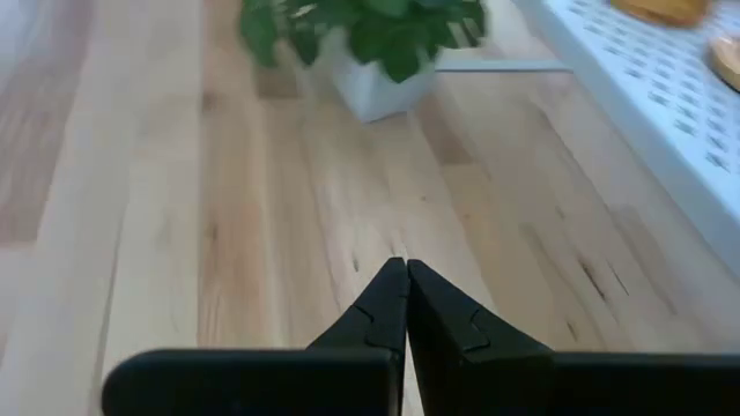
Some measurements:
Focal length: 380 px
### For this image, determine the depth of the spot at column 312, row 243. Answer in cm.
24.2

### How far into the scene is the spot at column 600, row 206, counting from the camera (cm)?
30.0

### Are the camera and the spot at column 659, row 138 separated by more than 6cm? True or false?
True

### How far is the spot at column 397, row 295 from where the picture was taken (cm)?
8.0

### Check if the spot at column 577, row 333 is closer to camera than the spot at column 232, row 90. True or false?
True

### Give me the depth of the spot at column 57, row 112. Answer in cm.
26.9

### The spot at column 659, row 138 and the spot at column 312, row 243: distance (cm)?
18.4

